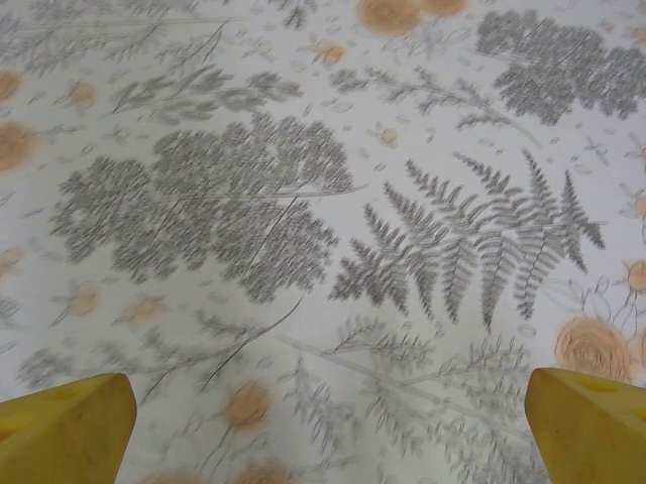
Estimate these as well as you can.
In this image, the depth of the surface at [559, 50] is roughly 26 cm.
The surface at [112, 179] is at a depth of 21 cm.
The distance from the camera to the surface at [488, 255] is 21 cm.
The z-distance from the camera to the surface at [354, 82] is 24 cm.
